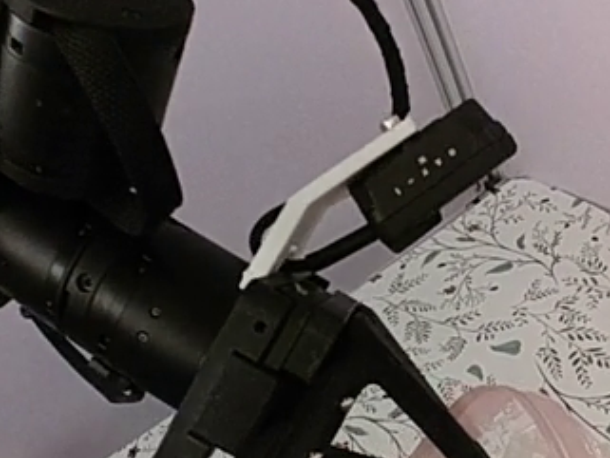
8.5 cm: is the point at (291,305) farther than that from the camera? Yes.
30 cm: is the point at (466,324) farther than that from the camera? Yes.
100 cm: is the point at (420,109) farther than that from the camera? No.
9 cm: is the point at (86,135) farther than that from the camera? Yes.
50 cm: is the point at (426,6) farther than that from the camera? Yes.
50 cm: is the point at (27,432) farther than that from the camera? Yes.
